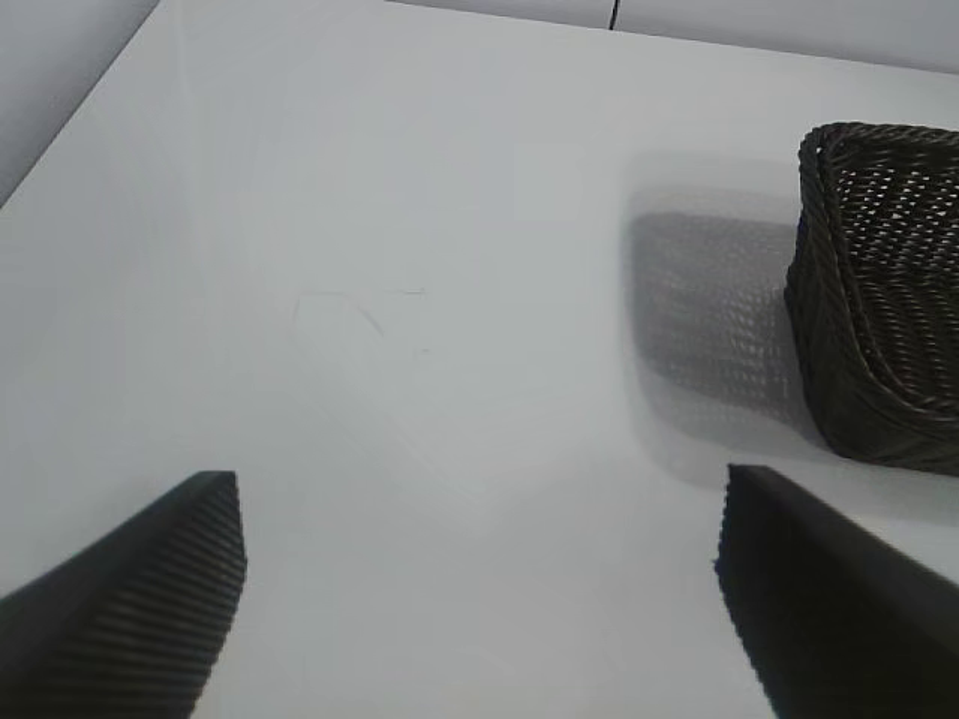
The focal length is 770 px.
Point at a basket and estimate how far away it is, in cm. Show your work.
Position in the image: (884, 286)
Opposite edges: (871, 125), (871, 463)
Span in pixels = 463 - 125 = 338 px
True span ~ 19.5 cm
Depth = focal length * true span / span in pixels = 770 * 19.5 / 338 = 44.4 cm
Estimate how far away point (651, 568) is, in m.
0.367
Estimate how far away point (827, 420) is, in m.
0.407
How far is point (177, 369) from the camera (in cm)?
40.7
